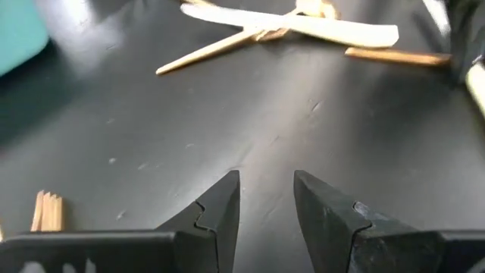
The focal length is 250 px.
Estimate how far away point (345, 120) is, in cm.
20.8
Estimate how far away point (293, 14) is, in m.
0.256
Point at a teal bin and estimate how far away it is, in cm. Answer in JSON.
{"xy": [24, 37], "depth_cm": 21.6}
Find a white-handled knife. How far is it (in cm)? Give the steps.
Location: (356, 34)
Edges: (191, 16), (398, 38)
Apparent span = √((398 − 191)² + (38 − 16)²) = 208 px
Real span ≈ 20.8 cm
Distance from the camera = focal length × real span / apparent span = 250 × 20.8 / 208 = 25.0 cm
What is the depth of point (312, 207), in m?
0.083
